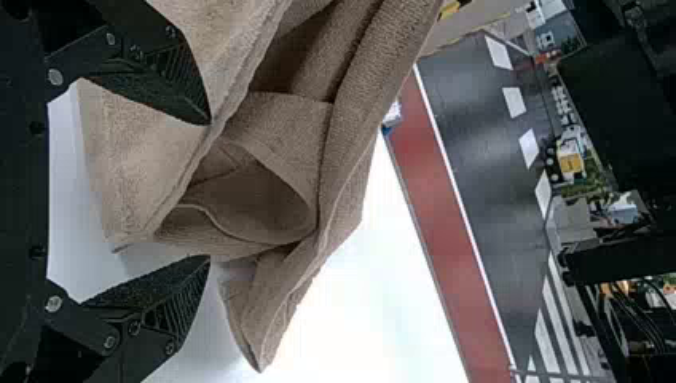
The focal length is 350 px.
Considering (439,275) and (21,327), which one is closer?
(21,327)

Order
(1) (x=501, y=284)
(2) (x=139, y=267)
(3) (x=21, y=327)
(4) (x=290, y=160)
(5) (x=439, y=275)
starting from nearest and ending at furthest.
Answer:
(3) (x=21, y=327)
(4) (x=290, y=160)
(2) (x=139, y=267)
(5) (x=439, y=275)
(1) (x=501, y=284)

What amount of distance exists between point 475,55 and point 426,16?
5510 millimetres

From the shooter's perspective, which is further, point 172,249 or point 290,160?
point 172,249

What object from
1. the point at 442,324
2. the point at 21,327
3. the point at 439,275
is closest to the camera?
the point at 21,327

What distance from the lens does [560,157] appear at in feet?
25.52

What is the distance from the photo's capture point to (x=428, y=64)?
10.832 ft

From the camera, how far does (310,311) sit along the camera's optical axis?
36.0cm

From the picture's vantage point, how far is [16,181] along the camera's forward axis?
0.304 ft

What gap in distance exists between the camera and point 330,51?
0.649 feet

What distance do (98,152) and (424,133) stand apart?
9.054 ft

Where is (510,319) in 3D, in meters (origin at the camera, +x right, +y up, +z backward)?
(1.722, -1.295, -3.416)

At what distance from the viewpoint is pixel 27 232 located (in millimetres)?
94

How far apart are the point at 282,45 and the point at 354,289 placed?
0.30 m

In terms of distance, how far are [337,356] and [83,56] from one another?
1.158 feet

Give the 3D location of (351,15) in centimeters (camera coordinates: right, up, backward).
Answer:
(0.7, 9.8, -19.2)

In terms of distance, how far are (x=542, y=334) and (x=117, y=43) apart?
16.953ft

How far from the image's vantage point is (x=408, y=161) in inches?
97.14

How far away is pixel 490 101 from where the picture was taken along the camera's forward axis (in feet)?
16.41

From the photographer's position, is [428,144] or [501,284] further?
[501,284]

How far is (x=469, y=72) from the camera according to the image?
4480mm

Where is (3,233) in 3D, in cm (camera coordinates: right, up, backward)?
(-8.8, -1.2, -9.0)

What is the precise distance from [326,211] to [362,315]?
0.829 ft
